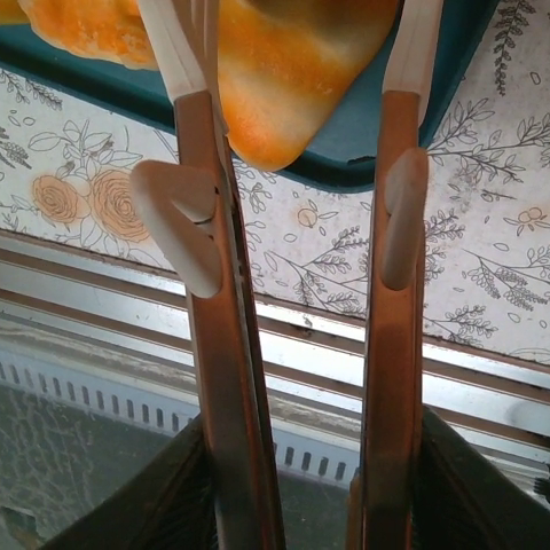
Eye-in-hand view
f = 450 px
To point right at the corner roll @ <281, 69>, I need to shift 1cm to the left and 7cm up.
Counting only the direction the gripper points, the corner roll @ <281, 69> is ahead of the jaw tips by 8cm.
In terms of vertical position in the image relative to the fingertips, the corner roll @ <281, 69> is further up.
